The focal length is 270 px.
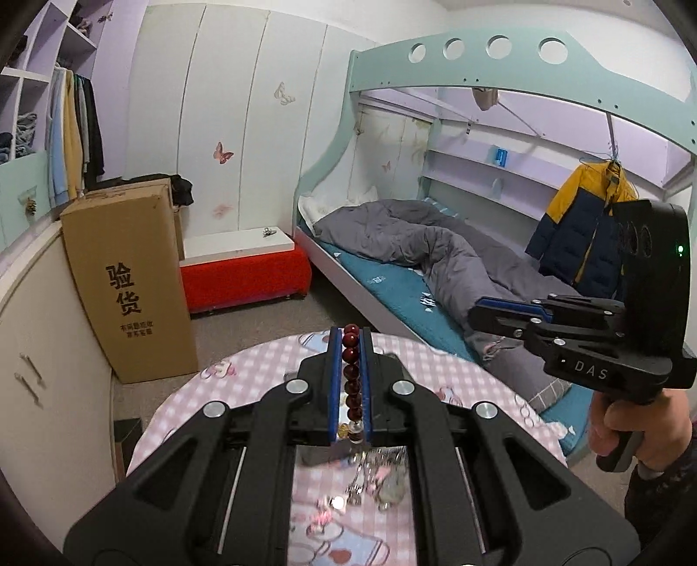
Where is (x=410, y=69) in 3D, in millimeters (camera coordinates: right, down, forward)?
(300, -1001, 1052)

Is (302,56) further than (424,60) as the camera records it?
Yes

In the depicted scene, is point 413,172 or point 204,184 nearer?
point 204,184

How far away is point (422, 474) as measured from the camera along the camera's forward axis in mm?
48

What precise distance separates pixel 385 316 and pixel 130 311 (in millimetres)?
1040

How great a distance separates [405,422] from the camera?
6.8 cm

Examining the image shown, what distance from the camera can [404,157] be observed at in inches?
80.80

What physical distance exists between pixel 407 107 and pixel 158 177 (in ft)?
5.801

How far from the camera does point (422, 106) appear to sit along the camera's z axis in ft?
6.029

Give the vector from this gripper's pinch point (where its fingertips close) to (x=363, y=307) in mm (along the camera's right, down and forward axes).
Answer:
(58, 143, 1103)

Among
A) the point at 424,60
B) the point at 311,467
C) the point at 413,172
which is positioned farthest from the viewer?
the point at 413,172

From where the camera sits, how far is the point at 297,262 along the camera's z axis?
5.084ft

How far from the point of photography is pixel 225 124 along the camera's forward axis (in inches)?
49.51

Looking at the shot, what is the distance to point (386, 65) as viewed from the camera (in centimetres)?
118.2

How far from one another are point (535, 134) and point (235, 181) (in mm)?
2005

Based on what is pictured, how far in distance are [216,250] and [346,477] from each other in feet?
4.447

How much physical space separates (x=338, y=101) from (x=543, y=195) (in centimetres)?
149.5

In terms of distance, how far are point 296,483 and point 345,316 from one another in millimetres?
1426

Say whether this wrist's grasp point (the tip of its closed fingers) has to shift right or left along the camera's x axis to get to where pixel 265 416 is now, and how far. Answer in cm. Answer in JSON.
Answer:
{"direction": "left", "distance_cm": 2.4}

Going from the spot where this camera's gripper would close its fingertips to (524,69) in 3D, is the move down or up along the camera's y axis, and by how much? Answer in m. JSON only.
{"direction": "up", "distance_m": 0.758}

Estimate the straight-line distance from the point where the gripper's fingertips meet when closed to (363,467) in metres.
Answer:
0.221

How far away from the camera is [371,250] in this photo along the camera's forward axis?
4.516 ft

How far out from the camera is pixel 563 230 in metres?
1.138

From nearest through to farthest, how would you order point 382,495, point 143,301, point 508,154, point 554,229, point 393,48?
point 382,495 → point 143,301 → point 393,48 → point 554,229 → point 508,154

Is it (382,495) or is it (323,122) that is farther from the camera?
(323,122)

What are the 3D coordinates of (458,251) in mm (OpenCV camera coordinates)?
(461, -73, 1088)

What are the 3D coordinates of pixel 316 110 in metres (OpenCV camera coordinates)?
(-0.218, -1.015, 1.504)
